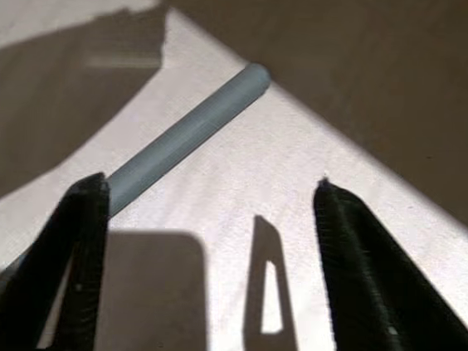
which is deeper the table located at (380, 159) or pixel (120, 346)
table located at (380, 159)
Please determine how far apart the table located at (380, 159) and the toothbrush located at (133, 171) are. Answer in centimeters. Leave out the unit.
8.3
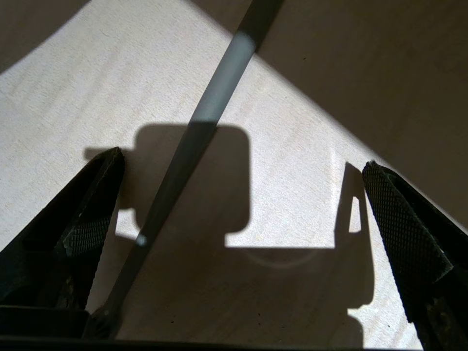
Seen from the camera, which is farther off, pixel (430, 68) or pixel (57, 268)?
pixel (430, 68)
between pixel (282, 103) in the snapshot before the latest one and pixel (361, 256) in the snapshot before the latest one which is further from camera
pixel (282, 103) in the snapshot before the latest one
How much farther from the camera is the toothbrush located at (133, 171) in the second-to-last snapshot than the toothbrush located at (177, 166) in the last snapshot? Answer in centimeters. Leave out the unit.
4.0
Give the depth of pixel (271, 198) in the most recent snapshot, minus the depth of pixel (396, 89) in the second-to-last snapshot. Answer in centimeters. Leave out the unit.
-5.4
